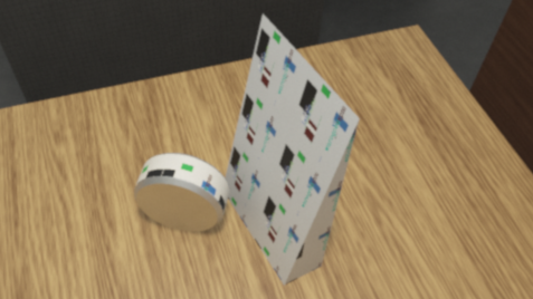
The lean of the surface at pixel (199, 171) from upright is 64 deg.
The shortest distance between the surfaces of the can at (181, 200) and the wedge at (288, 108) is 1.4 cm.
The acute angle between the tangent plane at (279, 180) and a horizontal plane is 79 deg.
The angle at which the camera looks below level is 51 deg.
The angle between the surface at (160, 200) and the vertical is 0 deg.
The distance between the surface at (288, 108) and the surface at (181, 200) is 13.5 cm.
